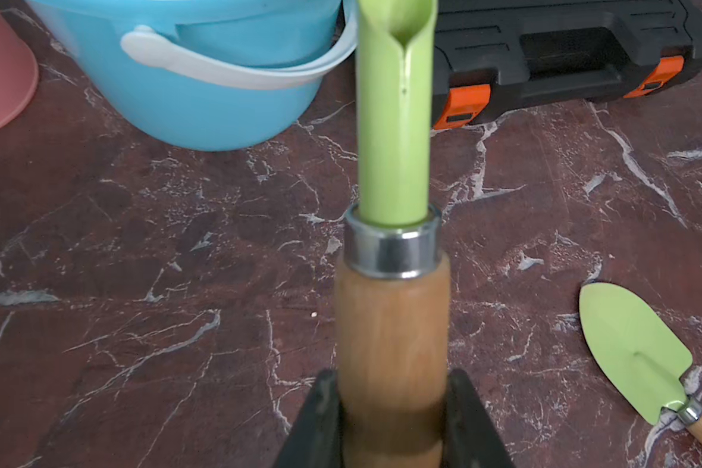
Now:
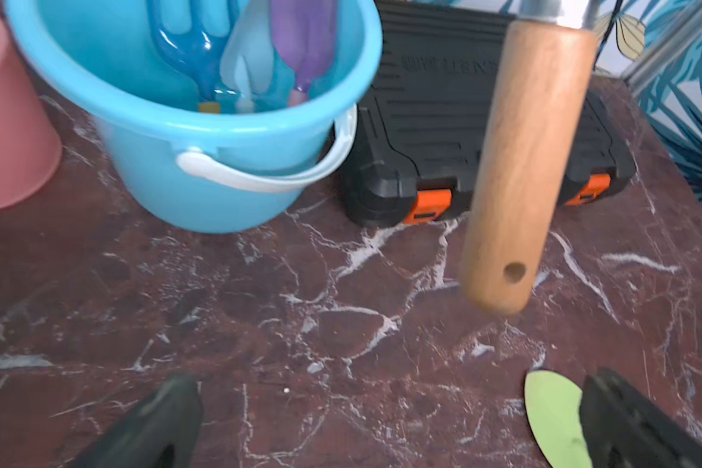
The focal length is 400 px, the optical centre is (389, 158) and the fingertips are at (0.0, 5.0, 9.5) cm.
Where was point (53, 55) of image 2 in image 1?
out of view
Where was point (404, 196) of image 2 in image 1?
[434, 95]
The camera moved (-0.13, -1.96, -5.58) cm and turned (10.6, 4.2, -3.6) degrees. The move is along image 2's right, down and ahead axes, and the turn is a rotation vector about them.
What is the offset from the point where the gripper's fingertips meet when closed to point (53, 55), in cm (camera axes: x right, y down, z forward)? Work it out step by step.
In image 1: out of view, so can't triangulate
Depth ≈ 19.4 cm
Right of the camera ≈ -16.3 cm
Down from the camera ≈ -4.7 cm
From the fingertips = (right, down, depth) − fingertips = (-16.3, -4.7, 19.4) − (0.0, 5.0, 9.5) = (-16.3, -9.7, 9.9) cm
If I closed now, would that point be between the fingertips? no
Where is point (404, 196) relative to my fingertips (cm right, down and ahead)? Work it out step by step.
In image 1: (434, 95)
Lens distortion: small, but non-square pixels can throw off triangulation
Depth ≈ 36.0 cm
Right of the camera ≈ 1.3 cm
Down from the camera ≈ 3.2 cm
From the fingertips = (right, down, depth) − fingertips = (1.3, 3.2, 36.0) − (0.0, 5.0, 9.5) = (1.3, -1.8, 26.5) cm
If I closed now, would that point be between the fingertips? no
